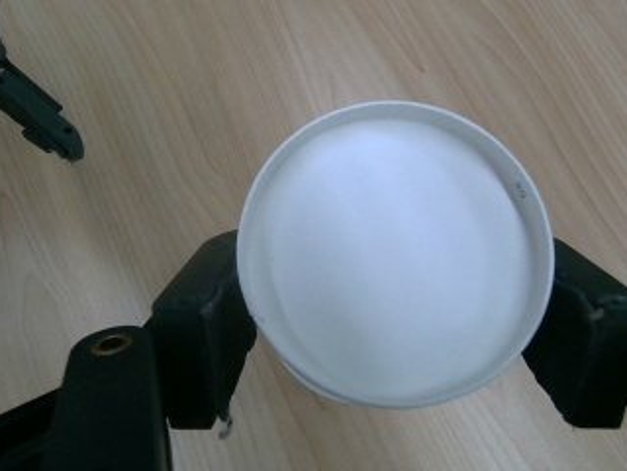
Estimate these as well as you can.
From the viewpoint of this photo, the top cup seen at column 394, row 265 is 7.8 cm away.
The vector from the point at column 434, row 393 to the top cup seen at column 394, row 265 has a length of 2.3 cm.
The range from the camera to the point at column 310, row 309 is 7.7 cm.
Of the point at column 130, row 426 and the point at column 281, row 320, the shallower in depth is the point at column 130, row 426.
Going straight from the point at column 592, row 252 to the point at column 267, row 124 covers 22.0 cm.
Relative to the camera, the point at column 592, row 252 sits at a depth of 24.8 cm.
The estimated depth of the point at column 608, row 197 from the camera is 25.6 cm.
